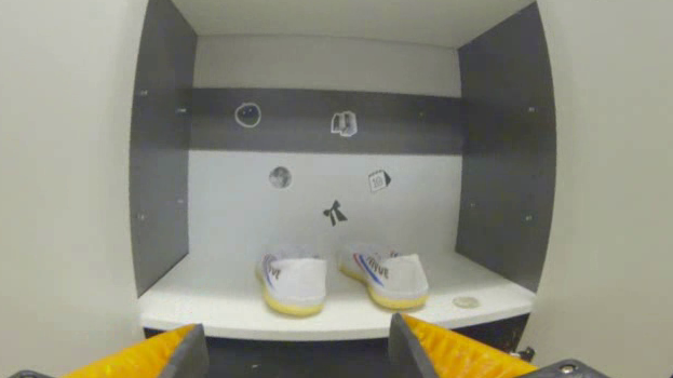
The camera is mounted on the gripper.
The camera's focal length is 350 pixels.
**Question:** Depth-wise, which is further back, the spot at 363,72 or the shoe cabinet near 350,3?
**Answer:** the spot at 363,72

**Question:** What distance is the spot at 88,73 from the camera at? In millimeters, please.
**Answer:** 215 millimeters

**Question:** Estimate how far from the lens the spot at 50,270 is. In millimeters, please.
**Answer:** 181 millimeters

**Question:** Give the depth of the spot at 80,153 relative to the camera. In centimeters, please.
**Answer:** 22 centimeters

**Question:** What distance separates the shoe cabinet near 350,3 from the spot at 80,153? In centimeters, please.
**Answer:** 42 centimeters

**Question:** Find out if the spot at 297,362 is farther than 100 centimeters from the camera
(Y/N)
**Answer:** N

